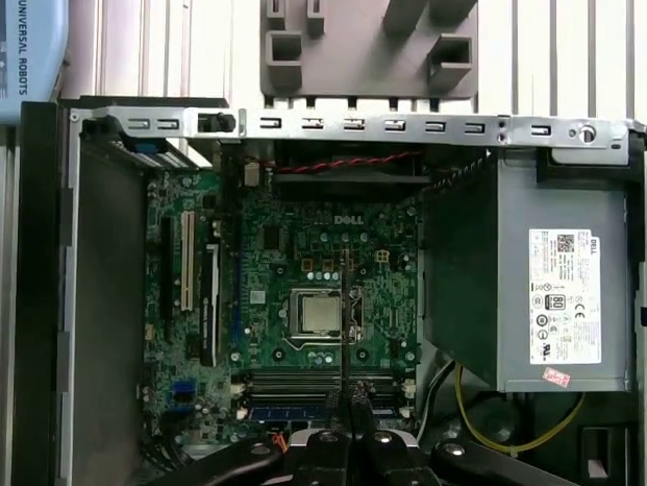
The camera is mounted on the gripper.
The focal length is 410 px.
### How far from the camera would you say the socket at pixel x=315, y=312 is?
367 millimetres or so.

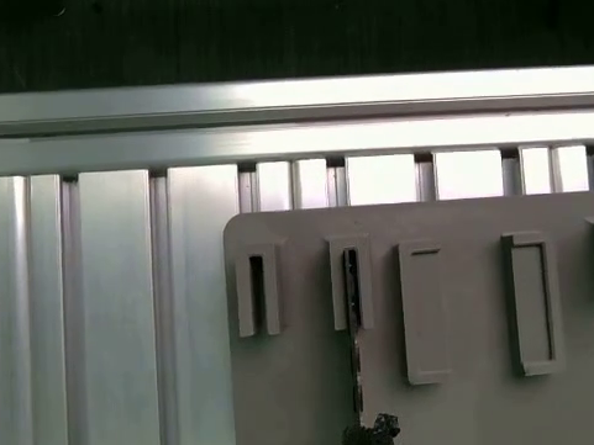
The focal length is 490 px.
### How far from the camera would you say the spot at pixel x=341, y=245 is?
189 millimetres or so.

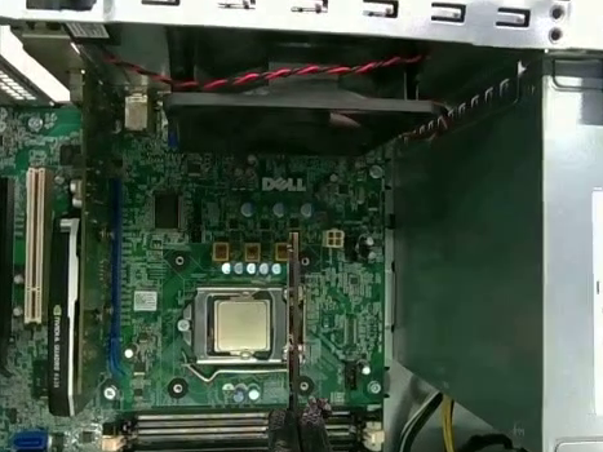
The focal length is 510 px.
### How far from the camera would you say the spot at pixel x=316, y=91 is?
168 millimetres or so.

